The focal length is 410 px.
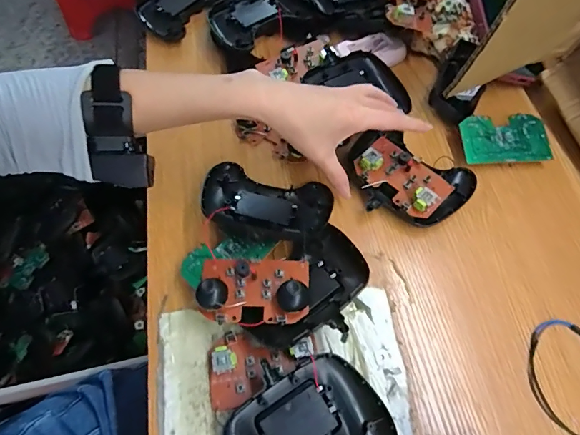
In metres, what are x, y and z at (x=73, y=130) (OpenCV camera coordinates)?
(-0.165, -0.066, 0.313)

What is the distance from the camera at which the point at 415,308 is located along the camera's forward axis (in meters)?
0.38

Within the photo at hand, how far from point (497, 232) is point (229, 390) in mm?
292

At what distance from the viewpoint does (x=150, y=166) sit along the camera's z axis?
36.2 cm

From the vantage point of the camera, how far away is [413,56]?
51.9 cm

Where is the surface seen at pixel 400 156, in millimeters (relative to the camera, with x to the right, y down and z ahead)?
(112, -62, 424)

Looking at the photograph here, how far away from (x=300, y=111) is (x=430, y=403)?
26.3cm

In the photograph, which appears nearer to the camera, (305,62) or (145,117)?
(145,117)

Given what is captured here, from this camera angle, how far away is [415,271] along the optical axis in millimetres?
390

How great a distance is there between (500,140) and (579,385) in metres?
0.24

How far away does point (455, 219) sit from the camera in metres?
0.41

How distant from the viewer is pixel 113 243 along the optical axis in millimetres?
873

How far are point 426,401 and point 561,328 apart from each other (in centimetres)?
14.0

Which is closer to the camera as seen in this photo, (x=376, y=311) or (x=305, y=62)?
(x=376, y=311)

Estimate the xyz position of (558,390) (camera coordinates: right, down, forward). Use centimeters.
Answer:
(22.2, 14.4, 34.6)

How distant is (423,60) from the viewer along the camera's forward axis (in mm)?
515

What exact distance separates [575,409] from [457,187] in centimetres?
21.2

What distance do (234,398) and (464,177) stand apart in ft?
0.99

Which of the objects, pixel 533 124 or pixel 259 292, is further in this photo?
pixel 533 124

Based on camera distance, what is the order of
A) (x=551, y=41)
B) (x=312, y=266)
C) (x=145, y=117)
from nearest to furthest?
1. (x=145, y=117)
2. (x=312, y=266)
3. (x=551, y=41)

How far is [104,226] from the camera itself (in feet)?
2.98

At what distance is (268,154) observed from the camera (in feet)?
1.48

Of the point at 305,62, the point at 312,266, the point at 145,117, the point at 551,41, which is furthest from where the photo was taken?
the point at 305,62
